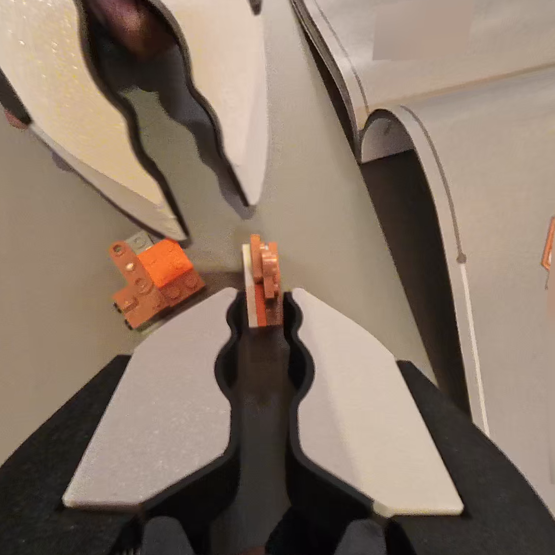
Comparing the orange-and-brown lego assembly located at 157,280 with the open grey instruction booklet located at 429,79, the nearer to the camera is the orange-and-brown lego assembly.
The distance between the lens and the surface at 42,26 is 0.110m.
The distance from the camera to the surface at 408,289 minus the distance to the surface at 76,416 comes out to 0.088m.
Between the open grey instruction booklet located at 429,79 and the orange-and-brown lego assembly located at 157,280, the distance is 0.141m.
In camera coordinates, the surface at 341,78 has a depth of 0.174m.
